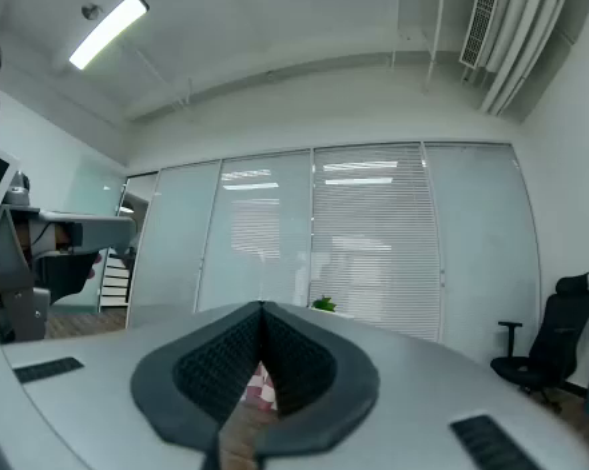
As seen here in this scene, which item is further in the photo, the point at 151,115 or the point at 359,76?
the point at 151,115

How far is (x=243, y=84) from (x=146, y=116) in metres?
2.099

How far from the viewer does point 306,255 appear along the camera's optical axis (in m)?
1.781

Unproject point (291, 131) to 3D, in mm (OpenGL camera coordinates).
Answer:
(-11, 1155, -2076)

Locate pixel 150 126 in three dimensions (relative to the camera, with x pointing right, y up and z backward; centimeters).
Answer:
(-266.5, 198.0, -283.0)

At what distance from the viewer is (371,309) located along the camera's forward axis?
62.32 inches

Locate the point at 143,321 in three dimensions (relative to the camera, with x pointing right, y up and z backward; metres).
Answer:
(-1.745, -1.091, -1.960)

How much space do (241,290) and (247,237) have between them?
0.512 metres

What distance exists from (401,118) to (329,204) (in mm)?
1247

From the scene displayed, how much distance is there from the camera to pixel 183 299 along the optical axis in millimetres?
1920

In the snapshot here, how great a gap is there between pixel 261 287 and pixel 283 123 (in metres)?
1.816

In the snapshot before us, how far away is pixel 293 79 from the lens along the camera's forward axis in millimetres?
2257

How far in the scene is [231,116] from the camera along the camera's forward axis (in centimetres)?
234.6

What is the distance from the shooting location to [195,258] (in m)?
1.998

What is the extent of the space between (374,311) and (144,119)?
4639mm

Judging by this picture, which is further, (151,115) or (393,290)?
(151,115)

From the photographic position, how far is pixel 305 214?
6.105 ft

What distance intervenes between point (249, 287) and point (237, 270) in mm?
205

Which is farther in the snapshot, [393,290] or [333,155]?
[333,155]

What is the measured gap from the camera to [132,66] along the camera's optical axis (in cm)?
164.9

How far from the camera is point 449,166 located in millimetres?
1621
